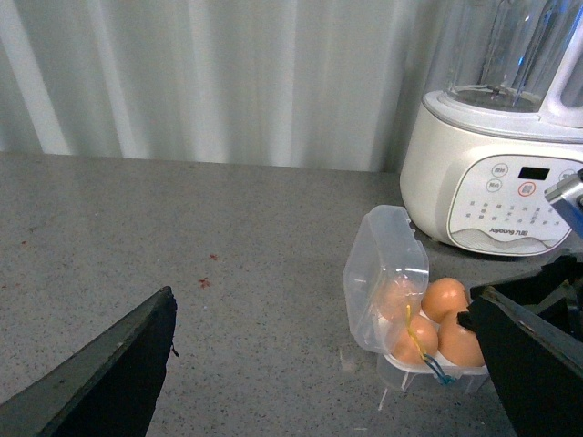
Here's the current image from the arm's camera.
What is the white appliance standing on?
a grey tabletop

What distance is the surface at <435, 283> from the camera at?
0.352 m

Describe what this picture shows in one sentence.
A clear plastic container of brownish-orange, egg-like objects sits on a grey surface near a white kitchen appliance, with a pale curtain behind and black gripper fingers at the edges of the view.

what is distance of the box at pixel <392, 274> to the camera
0.257 m

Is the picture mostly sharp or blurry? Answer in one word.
Sharp

